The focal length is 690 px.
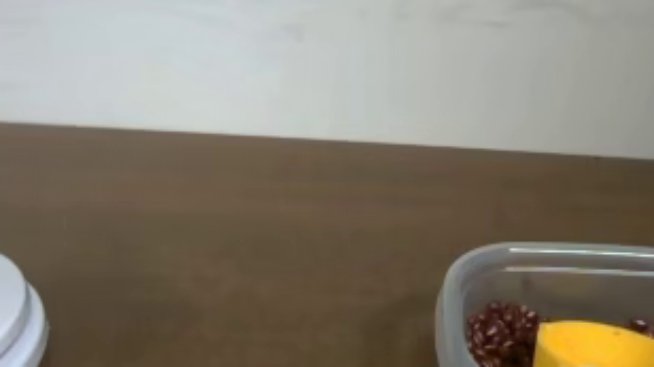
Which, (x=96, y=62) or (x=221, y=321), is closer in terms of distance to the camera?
(x=221, y=321)

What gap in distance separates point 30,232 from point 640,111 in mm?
493

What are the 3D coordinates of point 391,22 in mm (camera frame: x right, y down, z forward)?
(56, -134, 582)

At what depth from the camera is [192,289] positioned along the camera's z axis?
42.9 cm

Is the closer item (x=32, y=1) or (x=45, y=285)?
(x=45, y=285)

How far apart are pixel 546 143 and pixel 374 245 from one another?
228mm

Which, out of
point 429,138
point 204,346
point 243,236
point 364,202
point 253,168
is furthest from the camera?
point 429,138

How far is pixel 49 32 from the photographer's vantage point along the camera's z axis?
0.626 m

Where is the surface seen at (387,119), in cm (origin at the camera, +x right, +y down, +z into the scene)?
(5.6, -5.6, 61.9)

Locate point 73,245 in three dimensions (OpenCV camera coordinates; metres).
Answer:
(-0.165, 0.042, 0.476)

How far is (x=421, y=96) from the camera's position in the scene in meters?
0.606

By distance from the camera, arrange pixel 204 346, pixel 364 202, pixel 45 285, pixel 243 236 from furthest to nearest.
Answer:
pixel 364 202 → pixel 243 236 → pixel 45 285 → pixel 204 346

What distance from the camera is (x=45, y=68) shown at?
2.104ft

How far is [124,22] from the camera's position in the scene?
2.012 ft

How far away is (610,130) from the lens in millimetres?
594

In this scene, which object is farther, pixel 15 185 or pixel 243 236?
pixel 15 185

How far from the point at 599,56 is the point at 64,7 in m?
0.453

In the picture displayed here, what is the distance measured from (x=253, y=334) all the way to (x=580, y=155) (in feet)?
1.197

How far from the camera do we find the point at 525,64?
22.86 inches

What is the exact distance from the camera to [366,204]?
0.524 meters

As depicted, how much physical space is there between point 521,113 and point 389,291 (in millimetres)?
256

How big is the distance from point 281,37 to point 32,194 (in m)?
0.231

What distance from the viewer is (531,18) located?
563 millimetres
